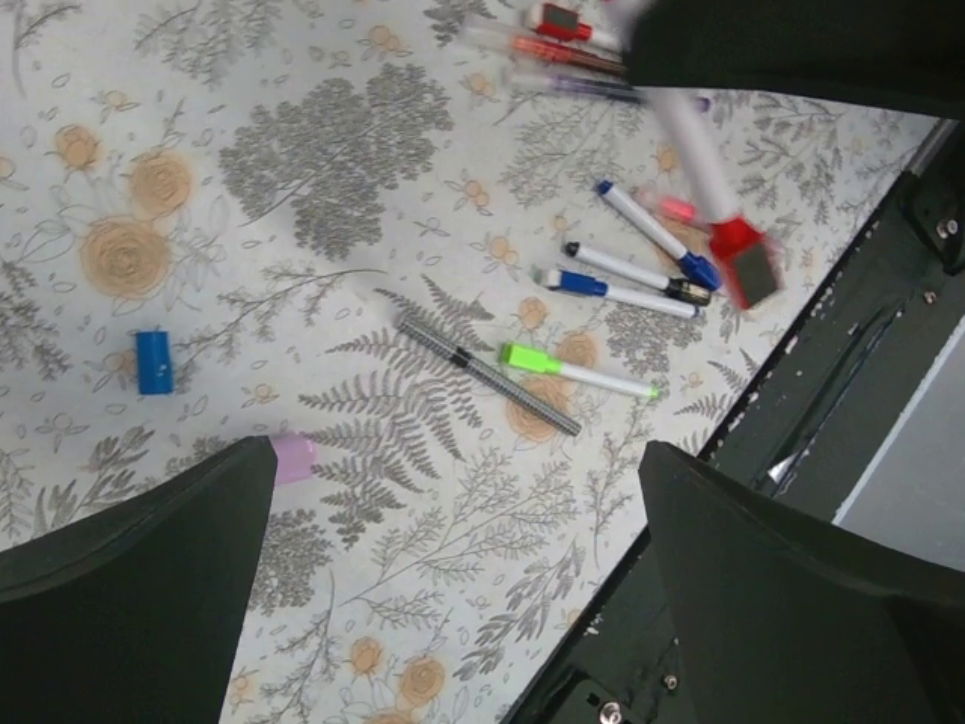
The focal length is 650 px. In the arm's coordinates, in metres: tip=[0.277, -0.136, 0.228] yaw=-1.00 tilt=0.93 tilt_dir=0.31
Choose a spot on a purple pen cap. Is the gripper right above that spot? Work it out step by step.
Purple pen cap: pixel (294, 448)
Spot straight below the gripper: (330, 408)
Offset right in the picture ~ -0.020 m
Offset up in the picture ~ -0.020 m
Picture right, in the arm's axes = (cos(yaw), sin(yaw)) = (cos(-1.00), sin(-1.00)) = (0.540, -0.841)
Picture up, in the arm's axes = (-sin(yaw), cos(yaw)) = (0.841, 0.540)
Move = offset right * picture right + offset up * picture up = -0.020 * (0.540, -0.841) + (-0.020) * (0.841, 0.540) = (-0.028, 0.006) m
Target = tip + move = (0.277, -0.136) + (-0.028, 0.006) = (0.249, -0.130) m
Length of the move = sqrt((-0.028)**2 + 0.006**2) = 0.029 m
Lined up (within 0.02 m)? 0.029 >= 0.02, so no
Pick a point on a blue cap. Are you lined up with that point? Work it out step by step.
Blue cap: pixel (153, 340)
Spot straight below the gripper: (330, 408)
Offset right in the picture ~ -0.088 m
Offset up in the picture ~ 0.034 m
Picture right, in the arm's axes = (cos(yaw), sin(yaw)) = (cos(-1.00), sin(-1.00)) = (0.540, -0.841)
Picture up, in the arm's axes = (-sin(yaw), cos(yaw)) = (0.841, 0.540)
Move = offset right * picture right + offset up * picture up = -0.088 * (0.540, -0.841) + 0.034 * (0.841, 0.540) = (-0.019, 0.092) m
Target = tip + move = (0.277, -0.136) + (-0.019, 0.092) = (0.258, -0.044) m
Length of the move = sqrt((-0.019)**2 + 0.092**2) = 0.094 m
Lined up (within 0.02 m)? 0.094 >= 0.02, so no
